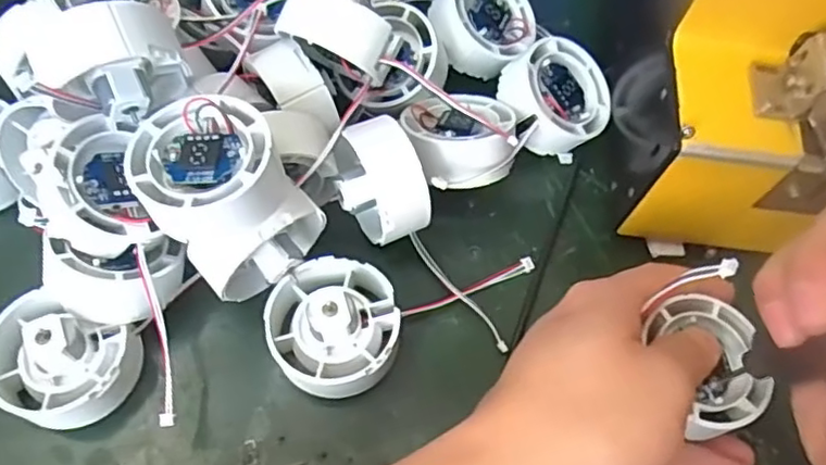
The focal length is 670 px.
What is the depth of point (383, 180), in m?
0.282
